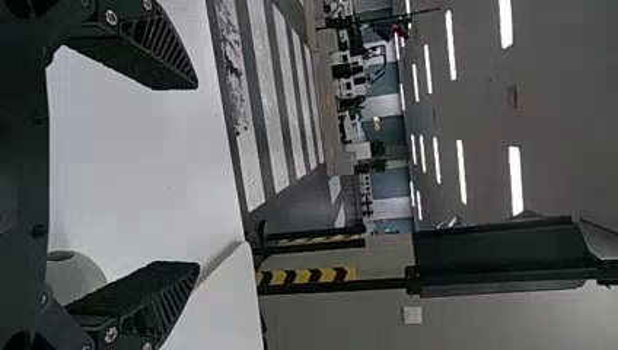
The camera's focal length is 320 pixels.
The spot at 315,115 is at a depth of 6037 mm.
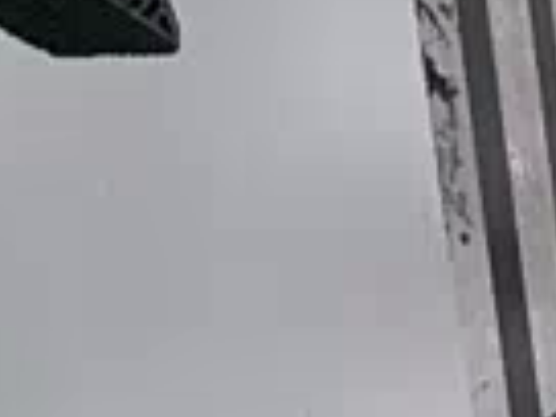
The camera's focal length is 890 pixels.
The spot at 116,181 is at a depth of 368 mm.
